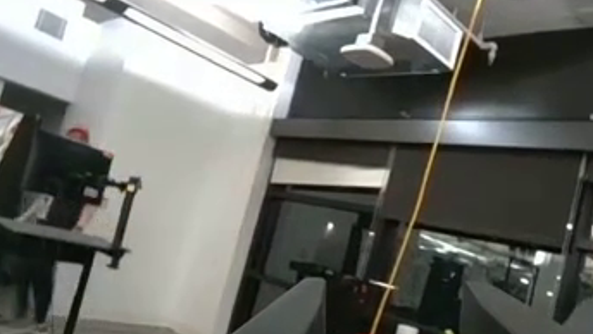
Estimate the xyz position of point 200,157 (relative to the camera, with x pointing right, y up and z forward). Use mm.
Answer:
(-713, 64, 4341)

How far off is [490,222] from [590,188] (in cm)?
54.0

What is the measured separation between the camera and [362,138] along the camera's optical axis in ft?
12.189

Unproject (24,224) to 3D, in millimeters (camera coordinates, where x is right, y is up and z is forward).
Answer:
(-1117, -244, 2397)

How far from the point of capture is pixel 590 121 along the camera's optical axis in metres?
2.656

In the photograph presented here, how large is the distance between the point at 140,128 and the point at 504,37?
258.6 cm

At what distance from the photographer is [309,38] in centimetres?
330.1

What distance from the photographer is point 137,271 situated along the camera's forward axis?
4135 mm

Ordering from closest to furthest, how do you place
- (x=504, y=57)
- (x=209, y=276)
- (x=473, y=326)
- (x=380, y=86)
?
(x=473, y=326) < (x=504, y=57) < (x=380, y=86) < (x=209, y=276)

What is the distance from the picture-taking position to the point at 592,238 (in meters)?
2.554

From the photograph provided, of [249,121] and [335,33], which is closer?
[335,33]

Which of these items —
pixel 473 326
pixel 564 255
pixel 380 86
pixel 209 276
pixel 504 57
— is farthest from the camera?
pixel 209 276

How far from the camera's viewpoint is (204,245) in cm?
431.3

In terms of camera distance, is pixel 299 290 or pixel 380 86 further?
pixel 380 86

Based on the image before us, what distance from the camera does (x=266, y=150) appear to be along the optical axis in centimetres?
453.0

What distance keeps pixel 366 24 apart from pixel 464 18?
56.9cm

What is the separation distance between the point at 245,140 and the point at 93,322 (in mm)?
1727

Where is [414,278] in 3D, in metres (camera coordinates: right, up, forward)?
(0.684, -0.641, 3.139)

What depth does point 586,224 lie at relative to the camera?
8.486 ft

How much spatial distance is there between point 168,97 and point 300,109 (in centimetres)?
99.0

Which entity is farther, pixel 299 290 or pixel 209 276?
pixel 209 276

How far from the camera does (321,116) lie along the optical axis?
4.046m

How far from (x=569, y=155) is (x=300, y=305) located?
2.987 meters
